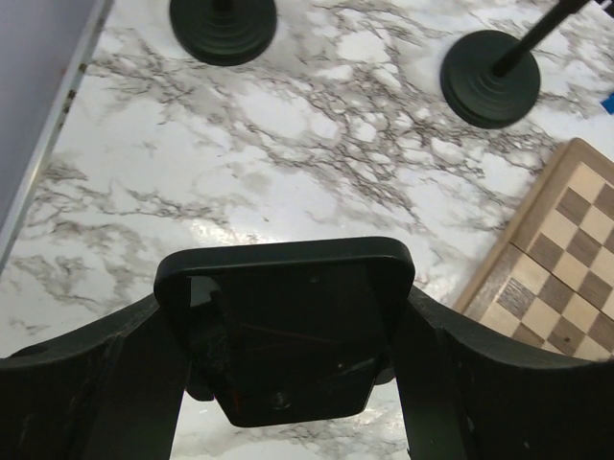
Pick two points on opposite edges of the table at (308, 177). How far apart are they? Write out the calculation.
Actual size: about 51.0 cm
Edge pixels: (41, 177), (534, 177)
Size in pixels = 534 - 41 = 493 px
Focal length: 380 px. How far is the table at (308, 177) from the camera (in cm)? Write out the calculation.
Depth = focal length * actual size / size in pixels = 380 * 51.0 / 493 = 39.3 cm
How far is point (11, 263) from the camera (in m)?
0.347
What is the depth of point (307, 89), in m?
0.398
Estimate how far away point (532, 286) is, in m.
0.365
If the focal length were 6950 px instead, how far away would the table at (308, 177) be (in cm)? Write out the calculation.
Depth = focal length * actual size / size in pixels = 6950 * 51.0 / 493 = 719.0 cm
